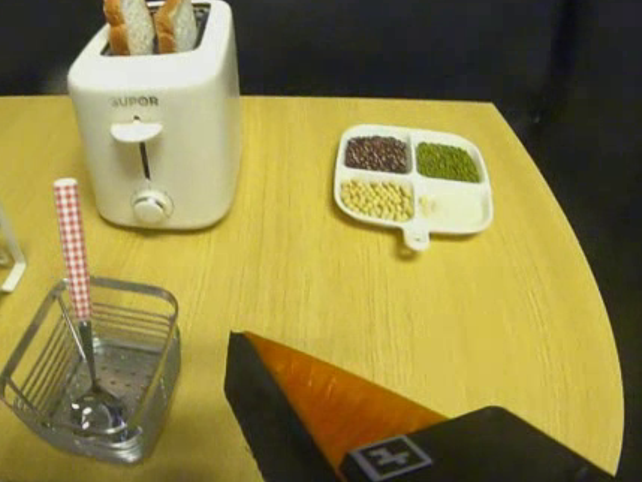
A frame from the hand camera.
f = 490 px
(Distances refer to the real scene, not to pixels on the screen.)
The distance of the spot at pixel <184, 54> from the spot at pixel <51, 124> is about 30.6 cm.
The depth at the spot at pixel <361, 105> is 61.7 cm.
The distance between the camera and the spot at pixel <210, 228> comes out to 42.3 cm.
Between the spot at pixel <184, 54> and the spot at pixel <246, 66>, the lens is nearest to the spot at pixel <184, 54>.
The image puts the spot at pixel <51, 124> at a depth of 52.6 cm.
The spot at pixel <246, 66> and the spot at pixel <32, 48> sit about 32.6 cm from each other.
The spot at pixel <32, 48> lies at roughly 56.8 cm from the camera.
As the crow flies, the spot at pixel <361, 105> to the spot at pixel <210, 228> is 30.7 cm.
